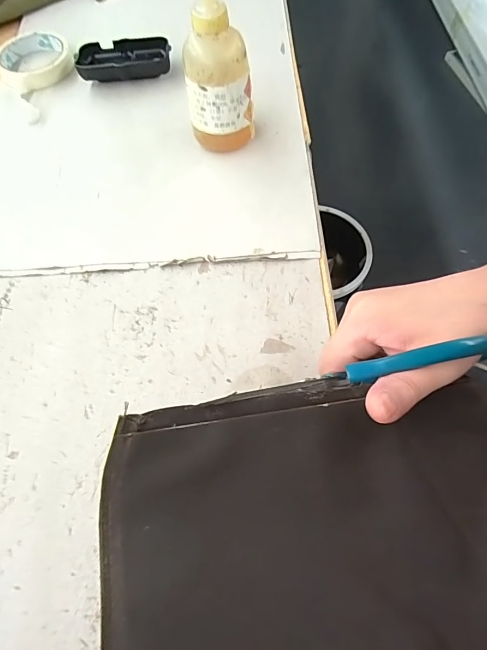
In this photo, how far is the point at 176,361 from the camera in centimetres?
31.4

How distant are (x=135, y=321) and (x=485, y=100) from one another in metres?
1.72

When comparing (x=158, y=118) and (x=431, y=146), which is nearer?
(x=158, y=118)

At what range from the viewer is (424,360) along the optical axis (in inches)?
7.76

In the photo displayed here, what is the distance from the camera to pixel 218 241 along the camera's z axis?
360 mm

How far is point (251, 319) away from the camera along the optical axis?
32.6 centimetres

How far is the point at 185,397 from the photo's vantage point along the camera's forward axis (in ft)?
0.98

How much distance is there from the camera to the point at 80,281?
0.35 metres

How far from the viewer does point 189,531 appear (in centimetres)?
16.2

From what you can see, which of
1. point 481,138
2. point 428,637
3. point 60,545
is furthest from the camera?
point 481,138

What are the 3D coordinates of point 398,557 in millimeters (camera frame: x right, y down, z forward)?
(65, 98, 164)

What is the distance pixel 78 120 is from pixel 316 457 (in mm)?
449

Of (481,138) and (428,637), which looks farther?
(481,138)

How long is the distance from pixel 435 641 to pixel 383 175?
1758mm

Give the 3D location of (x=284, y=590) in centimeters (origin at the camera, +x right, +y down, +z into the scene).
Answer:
(1.6, 10.3, 15.1)

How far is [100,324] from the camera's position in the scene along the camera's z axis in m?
0.33

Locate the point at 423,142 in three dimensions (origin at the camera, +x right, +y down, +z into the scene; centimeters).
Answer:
(73.6, -74.5, 158.8)

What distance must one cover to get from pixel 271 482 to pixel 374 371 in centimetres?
7.7

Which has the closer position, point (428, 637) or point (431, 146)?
point (428, 637)

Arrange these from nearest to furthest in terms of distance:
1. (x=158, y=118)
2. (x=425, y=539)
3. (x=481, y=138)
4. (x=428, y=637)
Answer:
(x=428, y=637) → (x=425, y=539) → (x=158, y=118) → (x=481, y=138)

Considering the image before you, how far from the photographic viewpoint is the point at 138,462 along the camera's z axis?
0.568 feet

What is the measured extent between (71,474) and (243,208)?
0.27m

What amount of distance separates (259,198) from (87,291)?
182mm
